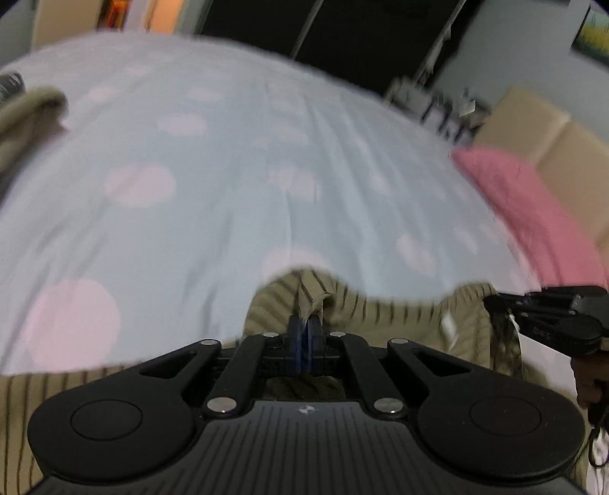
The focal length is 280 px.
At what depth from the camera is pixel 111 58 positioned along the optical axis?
0.379 metres

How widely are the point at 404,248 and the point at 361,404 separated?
9.52 inches

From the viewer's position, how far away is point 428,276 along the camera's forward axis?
0.268m

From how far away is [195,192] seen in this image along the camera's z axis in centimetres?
22.0

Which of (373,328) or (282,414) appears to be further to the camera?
(373,328)

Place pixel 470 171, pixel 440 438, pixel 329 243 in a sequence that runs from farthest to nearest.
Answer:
pixel 470 171, pixel 329 243, pixel 440 438

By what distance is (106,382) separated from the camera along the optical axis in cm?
5.6

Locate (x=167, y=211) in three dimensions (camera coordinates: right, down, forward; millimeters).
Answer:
(-105, -28, 194)

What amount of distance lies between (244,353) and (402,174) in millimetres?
405

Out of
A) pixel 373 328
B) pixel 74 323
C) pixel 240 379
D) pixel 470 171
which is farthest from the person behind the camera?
pixel 470 171

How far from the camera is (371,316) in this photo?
0.176 metres

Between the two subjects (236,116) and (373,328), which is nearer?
(373,328)

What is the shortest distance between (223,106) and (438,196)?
1.180 feet

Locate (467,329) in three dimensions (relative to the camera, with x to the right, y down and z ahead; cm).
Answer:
(13.2, 6.6, 19.7)

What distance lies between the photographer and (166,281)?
158 mm

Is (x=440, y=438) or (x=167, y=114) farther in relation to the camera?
(x=167, y=114)

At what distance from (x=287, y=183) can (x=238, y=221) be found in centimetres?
8.3

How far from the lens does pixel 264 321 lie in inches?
5.51

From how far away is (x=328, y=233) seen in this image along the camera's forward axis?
0.817 ft

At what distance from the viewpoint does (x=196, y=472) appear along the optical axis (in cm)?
3.7

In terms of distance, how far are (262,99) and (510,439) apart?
0.494 m

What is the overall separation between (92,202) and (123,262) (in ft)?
0.216

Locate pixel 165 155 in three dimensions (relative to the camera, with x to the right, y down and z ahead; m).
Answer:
(-0.136, -0.090, 0.237)
